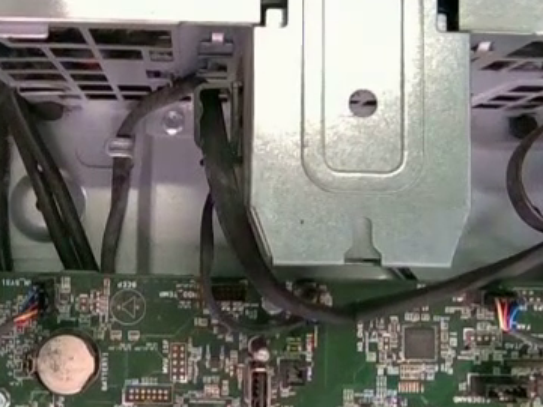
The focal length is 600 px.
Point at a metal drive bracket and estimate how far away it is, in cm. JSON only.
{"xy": [355, 122], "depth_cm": 13.0}
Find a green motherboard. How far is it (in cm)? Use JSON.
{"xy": [426, 403], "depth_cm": 20.7}
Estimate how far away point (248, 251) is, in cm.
14.0
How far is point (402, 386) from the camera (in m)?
0.208
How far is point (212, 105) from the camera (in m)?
0.151
